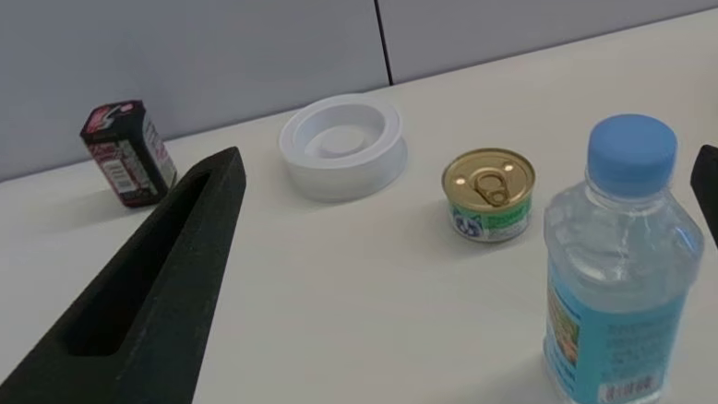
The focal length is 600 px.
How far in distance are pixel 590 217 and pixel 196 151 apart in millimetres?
437

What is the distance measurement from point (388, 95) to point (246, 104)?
141 mm

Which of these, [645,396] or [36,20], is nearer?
[645,396]

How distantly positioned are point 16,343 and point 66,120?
0.22 meters

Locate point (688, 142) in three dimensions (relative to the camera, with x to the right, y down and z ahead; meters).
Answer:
(0.272, -0.049, 0.460)

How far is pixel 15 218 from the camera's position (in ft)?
1.85

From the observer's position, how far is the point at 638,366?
266 mm

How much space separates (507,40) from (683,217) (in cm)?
40.7

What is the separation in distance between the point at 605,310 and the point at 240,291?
278 millimetres

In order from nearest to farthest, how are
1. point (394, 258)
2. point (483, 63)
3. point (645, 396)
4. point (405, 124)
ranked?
point (645, 396)
point (394, 258)
point (405, 124)
point (483, 63)

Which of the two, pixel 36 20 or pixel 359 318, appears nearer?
pixel 359 318

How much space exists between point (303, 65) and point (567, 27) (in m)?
0.28

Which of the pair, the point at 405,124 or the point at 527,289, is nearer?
the point at 527,289

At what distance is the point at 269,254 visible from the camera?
1.526 ft

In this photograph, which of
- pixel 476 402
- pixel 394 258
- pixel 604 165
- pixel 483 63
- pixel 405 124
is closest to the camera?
pixel 604 165

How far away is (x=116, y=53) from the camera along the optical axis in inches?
21.50

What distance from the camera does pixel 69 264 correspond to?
0.50 meters

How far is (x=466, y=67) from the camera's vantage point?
0.61 meters

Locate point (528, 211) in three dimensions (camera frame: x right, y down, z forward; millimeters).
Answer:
(122, 7, 418)

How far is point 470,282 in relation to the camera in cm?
40.4

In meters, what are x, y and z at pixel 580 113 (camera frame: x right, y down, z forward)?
(0.199, -0.080, 0.516)

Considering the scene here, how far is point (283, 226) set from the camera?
1.592ft

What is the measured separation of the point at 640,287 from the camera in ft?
0.75
